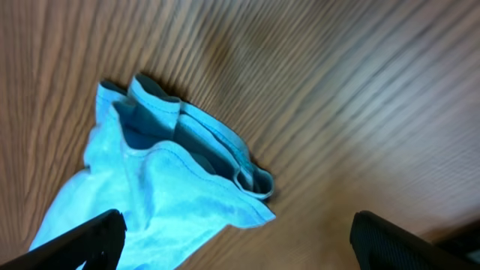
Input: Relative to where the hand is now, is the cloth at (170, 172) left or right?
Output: left
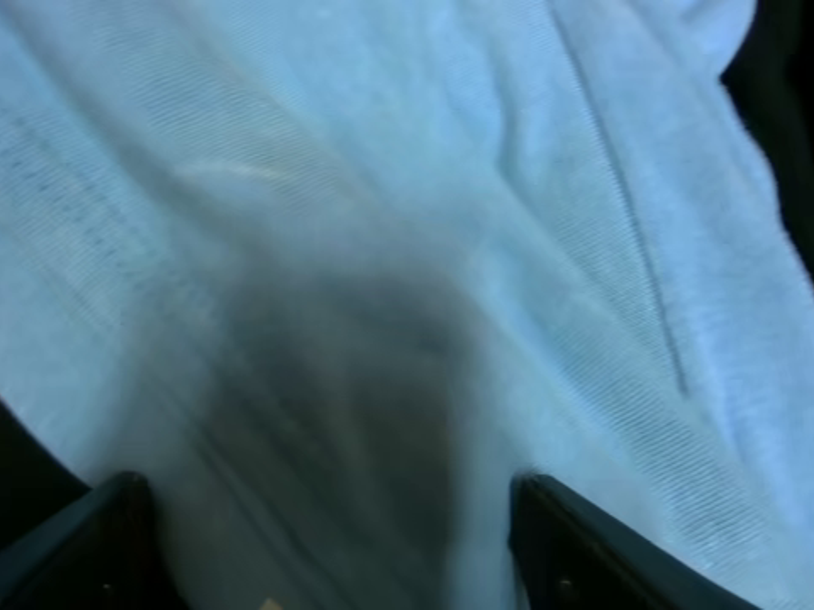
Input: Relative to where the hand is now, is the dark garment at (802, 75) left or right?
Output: right
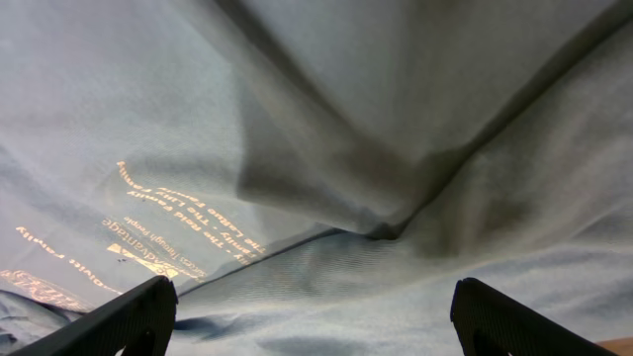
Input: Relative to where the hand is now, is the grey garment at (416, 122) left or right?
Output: right
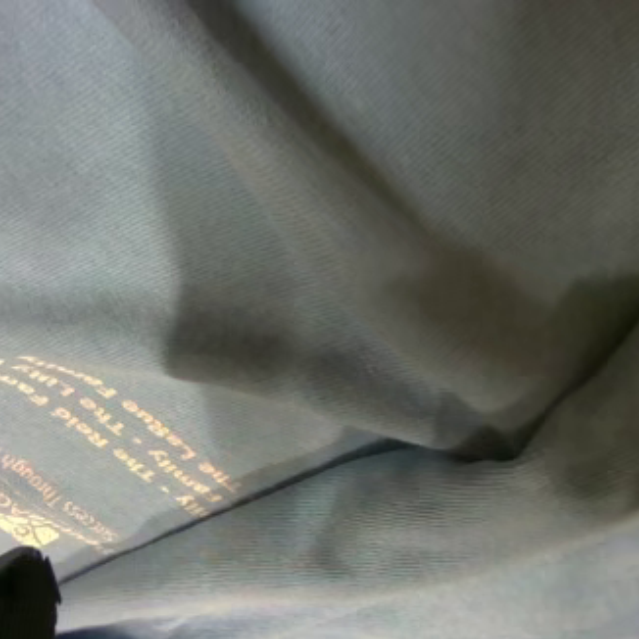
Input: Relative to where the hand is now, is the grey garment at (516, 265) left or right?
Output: right
